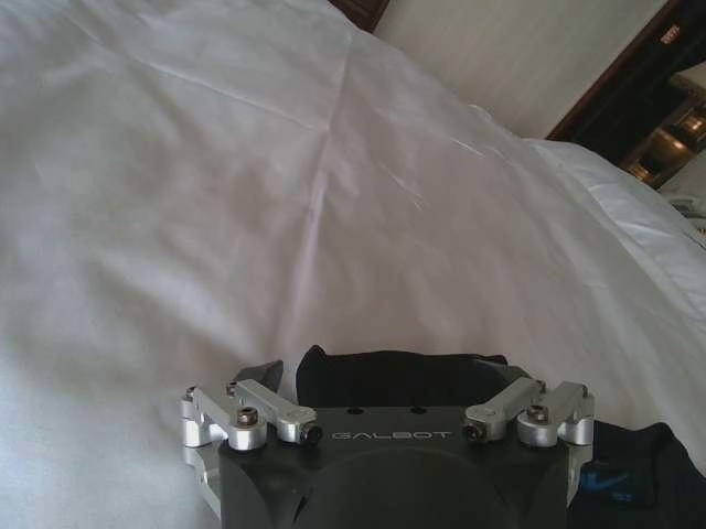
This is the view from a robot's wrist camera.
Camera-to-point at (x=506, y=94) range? 302.8 cm.
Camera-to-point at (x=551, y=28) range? 277.9 cm.
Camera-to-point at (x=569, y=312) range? 46.4 cm.
